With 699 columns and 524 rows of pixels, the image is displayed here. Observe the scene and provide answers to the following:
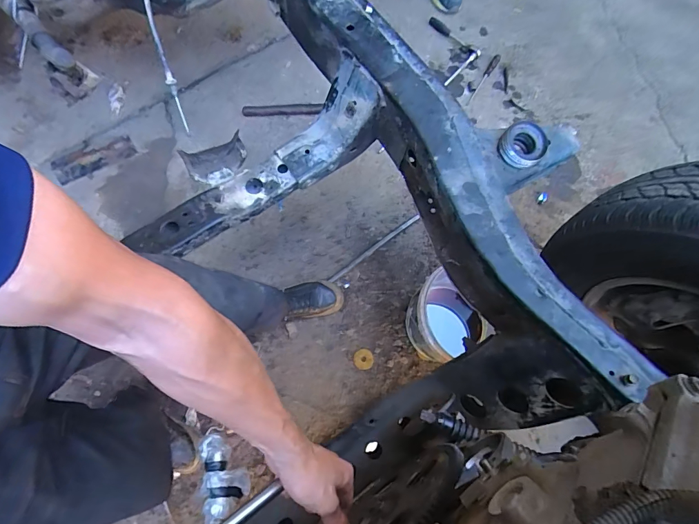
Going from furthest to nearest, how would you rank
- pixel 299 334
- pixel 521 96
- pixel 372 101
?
pixel 521 96 > pixel 299 334 > pixel 372 101

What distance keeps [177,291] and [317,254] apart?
0.957 metres

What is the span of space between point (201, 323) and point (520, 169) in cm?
71.3

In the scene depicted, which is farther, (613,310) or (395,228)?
(395,228)

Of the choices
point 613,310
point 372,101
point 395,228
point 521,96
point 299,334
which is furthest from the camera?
point 521,96

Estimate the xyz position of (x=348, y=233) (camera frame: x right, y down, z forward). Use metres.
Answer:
(-0.003, -0.092, 1.249)

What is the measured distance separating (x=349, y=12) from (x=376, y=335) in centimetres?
82.9

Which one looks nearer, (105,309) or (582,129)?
(105,309)

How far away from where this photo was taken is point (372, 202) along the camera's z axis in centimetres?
130.3

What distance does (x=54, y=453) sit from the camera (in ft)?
1.595

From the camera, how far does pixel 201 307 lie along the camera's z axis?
0.961 feet

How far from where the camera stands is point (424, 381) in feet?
2.511

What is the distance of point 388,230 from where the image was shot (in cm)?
127.1

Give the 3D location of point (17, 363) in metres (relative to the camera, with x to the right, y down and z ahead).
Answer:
(-0.353, 0.108, 0.410)

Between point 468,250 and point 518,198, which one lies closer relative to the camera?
point 468,250

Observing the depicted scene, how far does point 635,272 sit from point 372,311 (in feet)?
2.167

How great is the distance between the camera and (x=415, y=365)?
3.749 ft

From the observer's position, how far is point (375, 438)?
76.5 centimetres

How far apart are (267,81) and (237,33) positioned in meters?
0.196

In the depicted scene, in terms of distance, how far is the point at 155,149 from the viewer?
129.4cm

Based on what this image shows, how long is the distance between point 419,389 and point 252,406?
1.619 feet

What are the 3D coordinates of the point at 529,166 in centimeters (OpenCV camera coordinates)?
(36.4, -19.3, 78.2)

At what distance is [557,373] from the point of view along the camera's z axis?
22.76 inches
